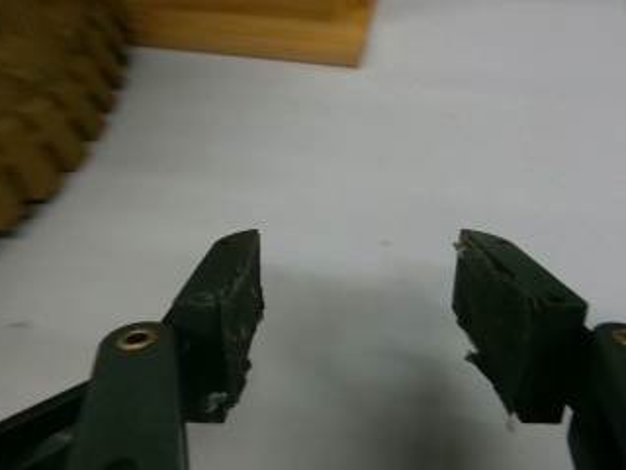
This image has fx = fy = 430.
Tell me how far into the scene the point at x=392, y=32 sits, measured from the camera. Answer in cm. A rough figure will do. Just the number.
22
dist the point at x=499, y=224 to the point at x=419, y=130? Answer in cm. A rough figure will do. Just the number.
5
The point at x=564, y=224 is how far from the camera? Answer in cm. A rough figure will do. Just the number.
15
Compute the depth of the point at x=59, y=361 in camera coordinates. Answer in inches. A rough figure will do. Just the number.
5
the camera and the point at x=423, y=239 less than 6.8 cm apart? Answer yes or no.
no
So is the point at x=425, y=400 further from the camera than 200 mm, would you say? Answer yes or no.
no
